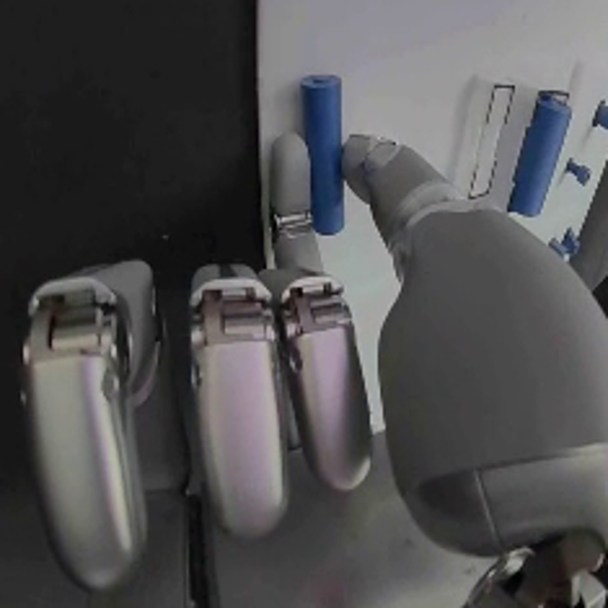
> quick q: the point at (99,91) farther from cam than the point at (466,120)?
No.
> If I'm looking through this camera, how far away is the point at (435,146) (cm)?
15.9 cm.
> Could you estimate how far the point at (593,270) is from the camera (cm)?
47.9 cm.
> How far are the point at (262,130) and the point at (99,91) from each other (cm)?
5.8 cm.
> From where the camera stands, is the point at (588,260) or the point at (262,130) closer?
The point at (262,130).
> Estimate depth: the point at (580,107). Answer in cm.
19.3 cm.
